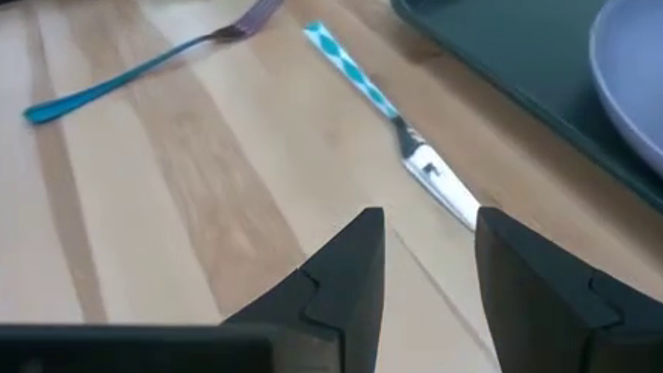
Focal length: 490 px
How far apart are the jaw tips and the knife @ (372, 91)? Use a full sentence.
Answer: The distance separating the knife @ (372, 91) from the fingertips is 21.4 cm.
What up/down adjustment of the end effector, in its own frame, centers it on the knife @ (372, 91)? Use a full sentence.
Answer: For the arm to point straight at the knife @ (372, 91), its up/down shift in the gripper frame is 2.5 cm down.
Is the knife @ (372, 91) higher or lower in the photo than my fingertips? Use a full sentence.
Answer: In the photo, the knife @ (372, 91) appears higher than the fingertips.
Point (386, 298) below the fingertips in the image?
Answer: Yes.
